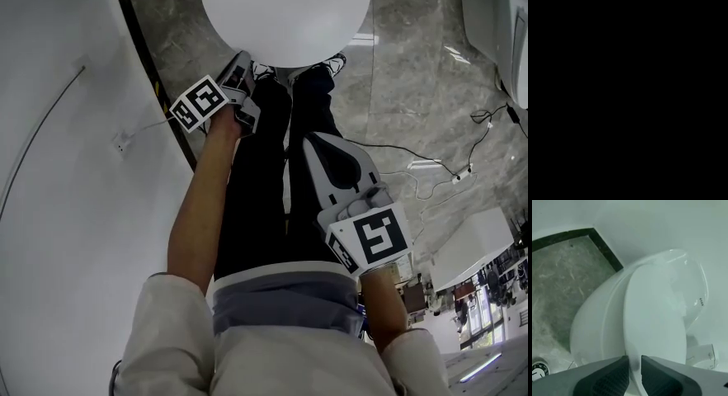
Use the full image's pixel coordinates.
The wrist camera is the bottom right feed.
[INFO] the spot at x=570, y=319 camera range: 46.5 centimeters
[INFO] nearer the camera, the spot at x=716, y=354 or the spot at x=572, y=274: The spot at x=572, y=274
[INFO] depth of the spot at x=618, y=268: 83.8 centimeters
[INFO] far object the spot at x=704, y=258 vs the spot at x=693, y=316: The spot at x=704, y=258
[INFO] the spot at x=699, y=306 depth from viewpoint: 43.6 centimeters
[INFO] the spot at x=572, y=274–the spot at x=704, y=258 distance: 87.1 centimeters
